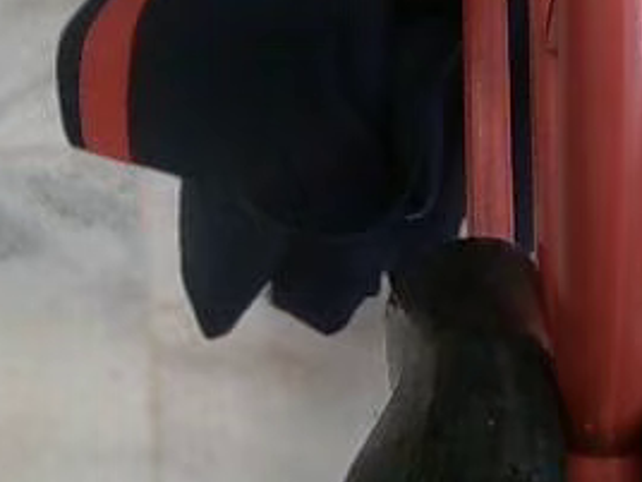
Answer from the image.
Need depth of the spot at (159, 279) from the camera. 840 mm
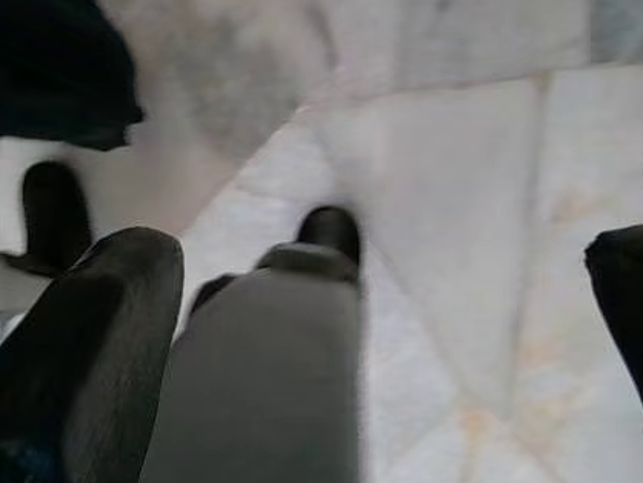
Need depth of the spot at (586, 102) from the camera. 594 mm
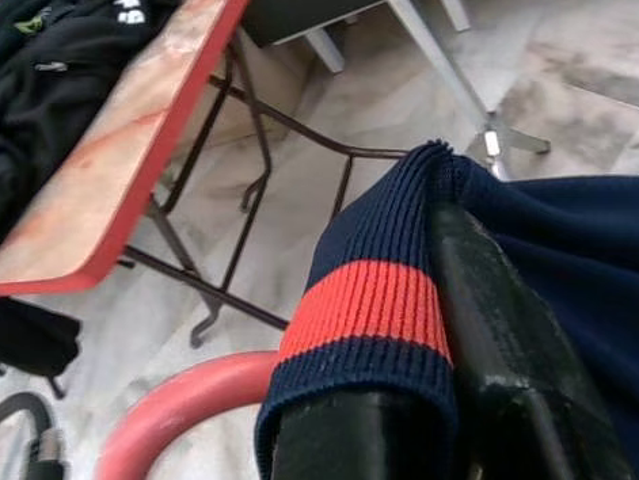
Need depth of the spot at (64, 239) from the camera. 412 mm
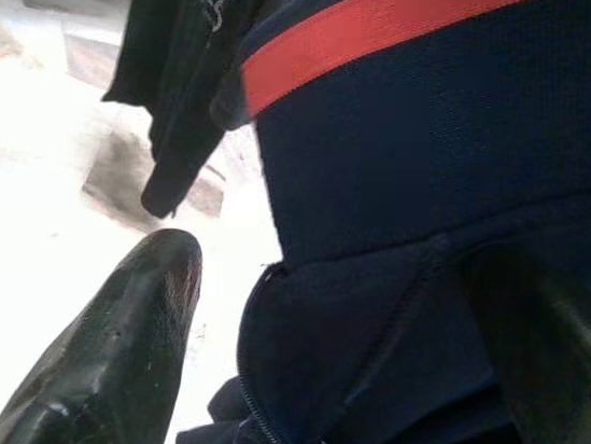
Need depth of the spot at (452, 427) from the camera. 118 mm
